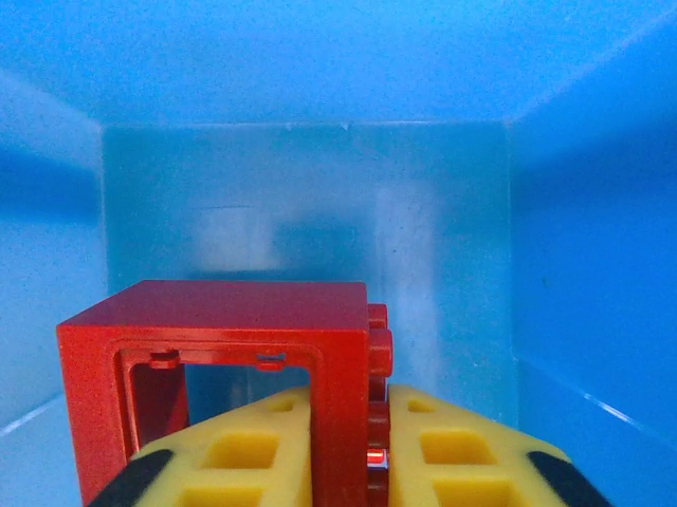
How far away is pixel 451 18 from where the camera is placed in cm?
7.9

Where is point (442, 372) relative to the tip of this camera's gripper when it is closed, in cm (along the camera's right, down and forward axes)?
(2.9, 0.2, 3.6)

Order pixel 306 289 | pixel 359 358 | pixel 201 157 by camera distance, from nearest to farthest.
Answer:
1. pixel 359 358
2. pixel 306 289
3. pixel 201 157

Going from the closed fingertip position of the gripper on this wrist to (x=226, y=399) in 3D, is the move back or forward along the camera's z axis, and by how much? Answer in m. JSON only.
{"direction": "forward", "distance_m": 0.029}

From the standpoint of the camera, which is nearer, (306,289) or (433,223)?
(306,289)

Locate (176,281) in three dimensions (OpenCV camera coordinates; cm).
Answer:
(-4.0, 0.7, 9.9)

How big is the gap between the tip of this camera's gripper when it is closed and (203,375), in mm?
50

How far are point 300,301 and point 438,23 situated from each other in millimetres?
62

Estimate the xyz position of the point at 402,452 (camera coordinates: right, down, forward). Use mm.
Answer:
(9, 30, 63)

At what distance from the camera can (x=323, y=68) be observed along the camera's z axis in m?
0.10

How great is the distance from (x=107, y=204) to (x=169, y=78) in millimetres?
47

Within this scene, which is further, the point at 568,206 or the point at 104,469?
the point at 568,206

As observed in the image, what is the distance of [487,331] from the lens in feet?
0.42

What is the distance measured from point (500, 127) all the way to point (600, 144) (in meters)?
0.04

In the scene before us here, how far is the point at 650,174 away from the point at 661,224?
0.41 inches

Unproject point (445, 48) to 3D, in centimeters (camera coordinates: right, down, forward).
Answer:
(2.2, -4.4, 8.9)

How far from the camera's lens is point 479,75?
10.0 centimetres

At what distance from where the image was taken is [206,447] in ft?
0.22

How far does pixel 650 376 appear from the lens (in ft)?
0.28

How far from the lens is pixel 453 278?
0.13 m

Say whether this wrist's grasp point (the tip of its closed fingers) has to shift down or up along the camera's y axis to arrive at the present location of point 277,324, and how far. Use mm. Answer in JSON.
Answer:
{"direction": "up", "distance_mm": 22}

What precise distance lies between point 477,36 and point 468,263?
0.214 feet

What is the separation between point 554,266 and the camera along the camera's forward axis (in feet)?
0.37

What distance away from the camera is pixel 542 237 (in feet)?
0.38

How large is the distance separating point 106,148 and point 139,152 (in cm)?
1.0

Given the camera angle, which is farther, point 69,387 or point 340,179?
point 340,179

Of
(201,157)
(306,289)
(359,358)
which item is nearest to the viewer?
(359,358)
